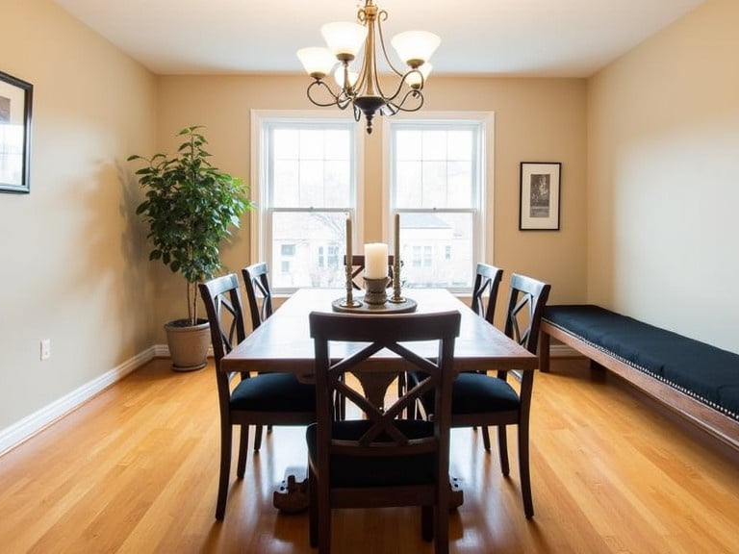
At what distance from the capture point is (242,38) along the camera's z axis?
336 cm

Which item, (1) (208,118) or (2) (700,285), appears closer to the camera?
(2) (700,285)

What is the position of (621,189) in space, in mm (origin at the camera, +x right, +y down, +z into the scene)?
(1898, -658, 3740)

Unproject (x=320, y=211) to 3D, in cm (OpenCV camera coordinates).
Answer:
(-42, -57, 429)

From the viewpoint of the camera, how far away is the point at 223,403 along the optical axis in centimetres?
184

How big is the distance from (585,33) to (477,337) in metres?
2.57

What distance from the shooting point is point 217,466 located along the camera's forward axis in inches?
90.5

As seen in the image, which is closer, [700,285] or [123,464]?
[123,464]

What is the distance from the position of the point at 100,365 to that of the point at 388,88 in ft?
9.98

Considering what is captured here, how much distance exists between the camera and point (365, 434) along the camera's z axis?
1399 millimetres

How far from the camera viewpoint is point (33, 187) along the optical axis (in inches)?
107

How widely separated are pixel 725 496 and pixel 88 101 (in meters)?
4.06

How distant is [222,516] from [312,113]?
323 cm

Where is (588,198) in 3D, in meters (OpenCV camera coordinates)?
(1.87, -0.67, 4.23)

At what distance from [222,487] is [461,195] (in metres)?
3.19

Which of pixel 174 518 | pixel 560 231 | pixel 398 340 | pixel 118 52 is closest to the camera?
pixel 398 340

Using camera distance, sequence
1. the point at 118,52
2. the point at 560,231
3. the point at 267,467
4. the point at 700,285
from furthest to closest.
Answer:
1. the point at 560,231
2. the point at 118,52
3. the point at 700,285
4. the point at 267,467

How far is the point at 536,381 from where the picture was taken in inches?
144

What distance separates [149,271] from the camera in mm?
4140

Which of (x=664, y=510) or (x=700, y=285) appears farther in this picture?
(x=700, y=285)

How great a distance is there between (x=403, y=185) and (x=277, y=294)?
1.45 meters

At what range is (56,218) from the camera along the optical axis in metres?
2.91

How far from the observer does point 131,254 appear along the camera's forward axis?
3814mm
